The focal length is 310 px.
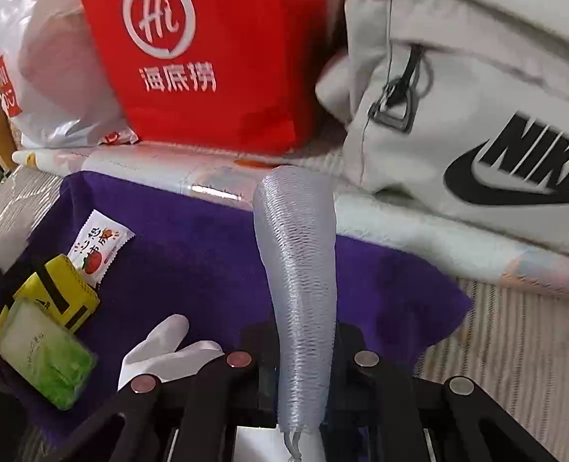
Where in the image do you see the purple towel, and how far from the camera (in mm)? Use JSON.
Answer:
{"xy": [206, 246], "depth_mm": 229}

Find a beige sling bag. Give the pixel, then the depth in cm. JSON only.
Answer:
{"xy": [511, 116], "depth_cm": 14.5}

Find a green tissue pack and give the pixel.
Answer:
[46,353]

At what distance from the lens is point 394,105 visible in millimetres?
190

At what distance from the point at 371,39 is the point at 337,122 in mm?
123

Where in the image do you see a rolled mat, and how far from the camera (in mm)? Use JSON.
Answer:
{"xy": [471, 246], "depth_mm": 184}

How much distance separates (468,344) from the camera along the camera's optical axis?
0.580 ft

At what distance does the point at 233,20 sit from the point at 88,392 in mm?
297

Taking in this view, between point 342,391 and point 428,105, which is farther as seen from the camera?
point 428,105

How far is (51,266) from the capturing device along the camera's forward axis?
20.4 cm

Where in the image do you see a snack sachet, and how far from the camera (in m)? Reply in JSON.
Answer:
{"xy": [101, 246], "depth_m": 0.244}

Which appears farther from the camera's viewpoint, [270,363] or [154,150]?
[154,150]

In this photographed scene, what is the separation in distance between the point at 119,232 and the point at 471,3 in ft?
1.082

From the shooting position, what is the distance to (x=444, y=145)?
0.179 metres

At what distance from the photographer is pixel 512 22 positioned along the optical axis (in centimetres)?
12.3

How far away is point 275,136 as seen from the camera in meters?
0.276

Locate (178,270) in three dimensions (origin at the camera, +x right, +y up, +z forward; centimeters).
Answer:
(-8.2, -3.1, 22.9)

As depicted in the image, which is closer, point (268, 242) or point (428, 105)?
point (268, 242)

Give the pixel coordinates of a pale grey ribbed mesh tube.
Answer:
(299, 261)

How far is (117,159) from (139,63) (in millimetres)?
101

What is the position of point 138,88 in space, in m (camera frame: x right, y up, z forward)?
(-0.160, 0.152, 0.281)

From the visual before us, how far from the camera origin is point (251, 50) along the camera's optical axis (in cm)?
21.0

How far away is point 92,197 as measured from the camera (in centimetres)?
26.6
